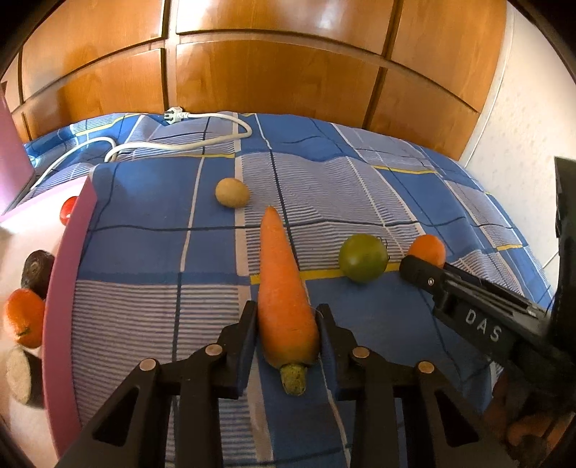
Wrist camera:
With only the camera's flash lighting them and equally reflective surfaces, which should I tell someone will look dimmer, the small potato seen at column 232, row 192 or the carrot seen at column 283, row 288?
The small potato.
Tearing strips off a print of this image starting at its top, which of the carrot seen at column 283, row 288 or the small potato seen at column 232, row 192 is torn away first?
The small potato.
